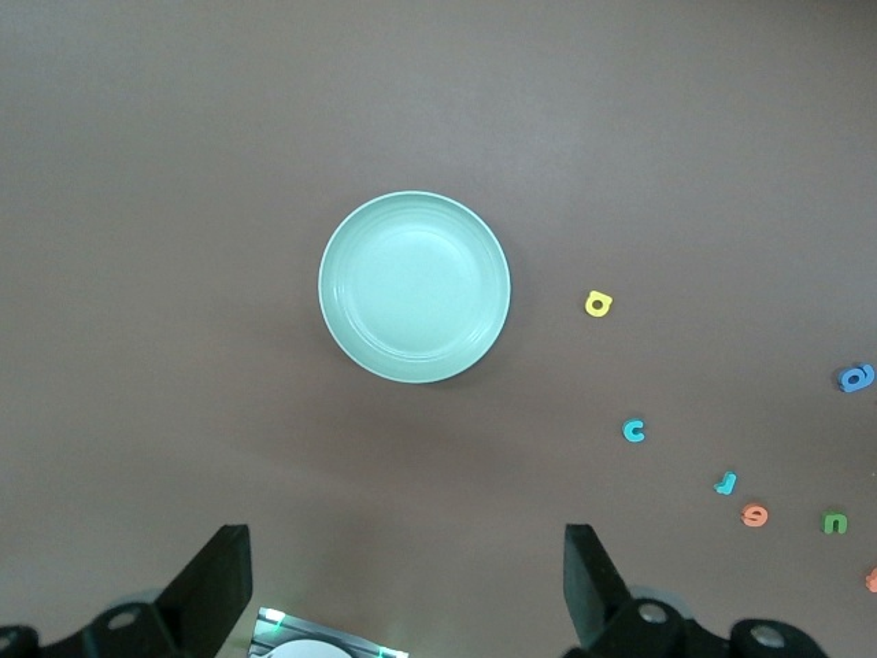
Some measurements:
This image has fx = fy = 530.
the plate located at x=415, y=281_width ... 20 centimetres
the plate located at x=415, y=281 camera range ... 56 centimetres
